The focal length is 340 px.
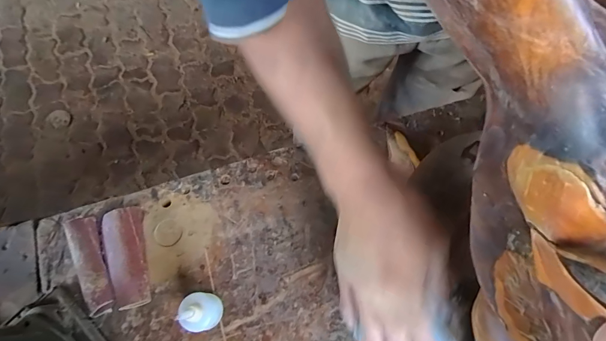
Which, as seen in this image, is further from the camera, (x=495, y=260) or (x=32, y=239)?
(x=32, y=239)

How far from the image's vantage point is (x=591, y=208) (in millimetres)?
127

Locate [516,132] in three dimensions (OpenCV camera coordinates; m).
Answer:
(0.090, -0.016, 0.143)

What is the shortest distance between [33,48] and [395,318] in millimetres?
1758

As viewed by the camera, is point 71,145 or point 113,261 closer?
point 113,261

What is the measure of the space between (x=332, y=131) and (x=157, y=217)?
0.908 feet

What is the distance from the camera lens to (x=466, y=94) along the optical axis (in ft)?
2.437

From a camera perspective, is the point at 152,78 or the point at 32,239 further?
the point at 152,78

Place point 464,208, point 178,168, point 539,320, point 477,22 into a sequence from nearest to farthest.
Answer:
point 477,22, point 539,320, point 464,208, point 178,168

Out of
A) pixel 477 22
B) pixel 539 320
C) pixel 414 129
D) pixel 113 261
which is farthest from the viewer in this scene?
pixel 414 129

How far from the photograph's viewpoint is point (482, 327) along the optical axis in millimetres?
231

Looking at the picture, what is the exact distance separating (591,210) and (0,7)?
2121mm

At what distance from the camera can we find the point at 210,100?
1.328 metres

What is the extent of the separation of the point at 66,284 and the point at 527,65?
1.624ft

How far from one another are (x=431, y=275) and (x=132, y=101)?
133.8 centimetres

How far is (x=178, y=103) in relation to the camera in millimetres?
1307

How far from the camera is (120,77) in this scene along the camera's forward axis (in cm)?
136.1

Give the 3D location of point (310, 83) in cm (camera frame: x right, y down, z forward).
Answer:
(0.6, -6.9, 27.0)

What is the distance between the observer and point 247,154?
1.242 metres

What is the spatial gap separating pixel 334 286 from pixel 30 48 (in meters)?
1.668

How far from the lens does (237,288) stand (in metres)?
0.398

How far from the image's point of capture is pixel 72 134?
1.259 metres

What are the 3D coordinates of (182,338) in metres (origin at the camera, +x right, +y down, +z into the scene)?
(-0.135, 0.190, 0.380)
